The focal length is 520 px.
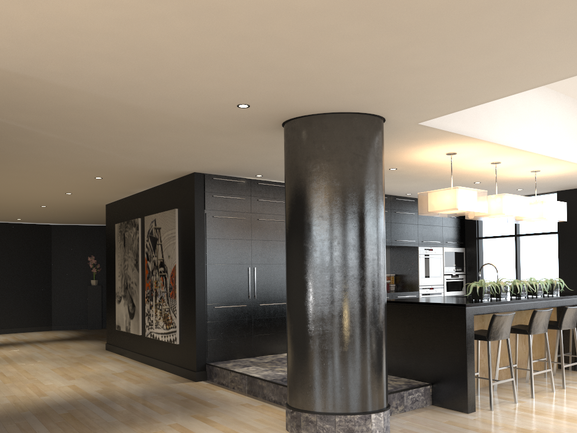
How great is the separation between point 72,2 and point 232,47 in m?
0.90

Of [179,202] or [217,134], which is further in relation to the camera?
[179,202]

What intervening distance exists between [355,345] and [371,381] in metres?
0.34

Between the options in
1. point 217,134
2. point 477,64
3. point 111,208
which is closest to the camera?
point 477,64

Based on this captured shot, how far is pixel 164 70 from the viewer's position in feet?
11.5

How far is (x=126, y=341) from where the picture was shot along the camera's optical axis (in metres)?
8.70

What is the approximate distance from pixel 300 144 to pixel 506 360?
4.01 meters

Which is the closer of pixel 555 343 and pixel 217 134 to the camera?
pixel 217 134

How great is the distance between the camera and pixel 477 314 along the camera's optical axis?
16.7 ft

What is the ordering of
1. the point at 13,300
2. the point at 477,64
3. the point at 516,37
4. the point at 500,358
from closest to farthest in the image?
the point at 516,37 → the point at 477,64 → the point at 500,358 → the point at 13,300

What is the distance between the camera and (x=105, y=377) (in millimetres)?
6921

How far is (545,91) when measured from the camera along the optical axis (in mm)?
6239

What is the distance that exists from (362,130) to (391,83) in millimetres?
708

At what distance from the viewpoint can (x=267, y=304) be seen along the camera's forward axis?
731 centimetres

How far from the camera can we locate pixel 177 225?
7194 millimetres

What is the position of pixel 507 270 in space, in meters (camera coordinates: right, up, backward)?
(4.09, -1.01, -9.57)

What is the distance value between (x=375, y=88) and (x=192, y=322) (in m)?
4.14

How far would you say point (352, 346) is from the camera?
423 centimetres

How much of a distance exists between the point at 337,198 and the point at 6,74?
8.36 feet

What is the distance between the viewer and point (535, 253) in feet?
30.1

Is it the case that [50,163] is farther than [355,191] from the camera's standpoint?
Yes

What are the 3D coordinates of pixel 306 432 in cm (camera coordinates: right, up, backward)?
(15, -182, -423)

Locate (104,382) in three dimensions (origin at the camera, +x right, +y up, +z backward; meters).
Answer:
(-2.41, -2.16, -6.61)
